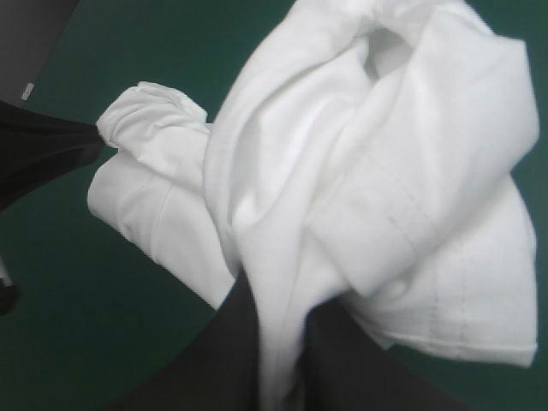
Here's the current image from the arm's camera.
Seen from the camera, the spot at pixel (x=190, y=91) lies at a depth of 0.443 m.
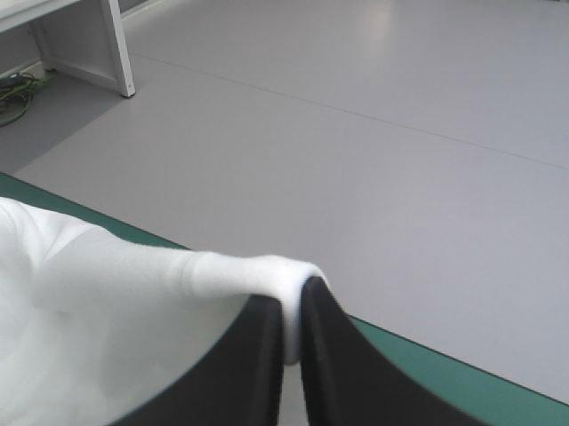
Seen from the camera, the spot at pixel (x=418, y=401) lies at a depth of 0.065 m.
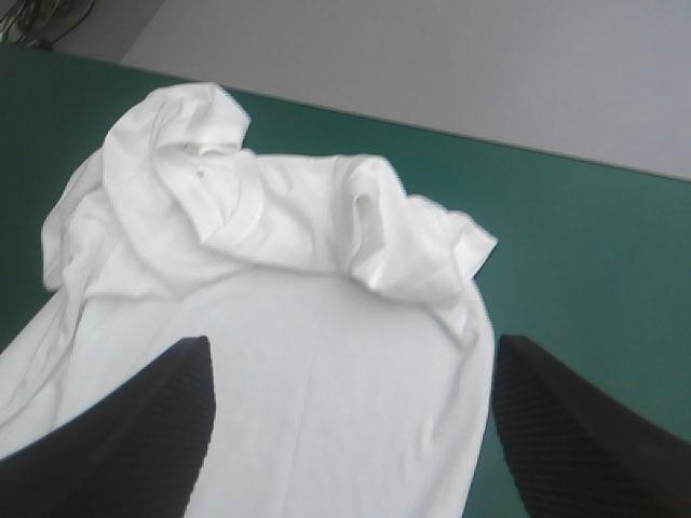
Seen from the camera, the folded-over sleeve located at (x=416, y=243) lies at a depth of 0.444 m.
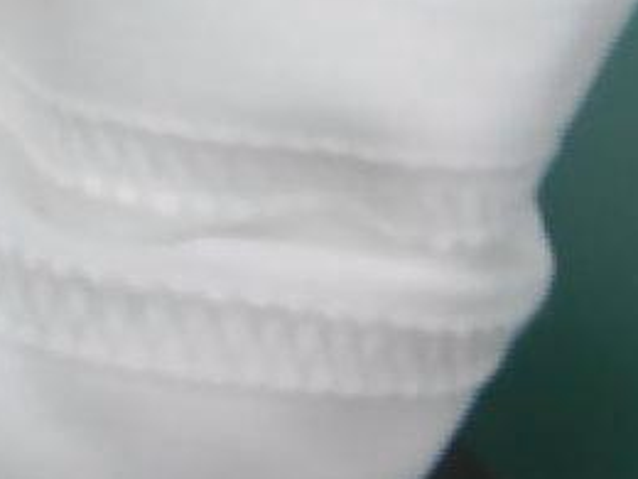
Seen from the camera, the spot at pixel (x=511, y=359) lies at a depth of 0.182 m.
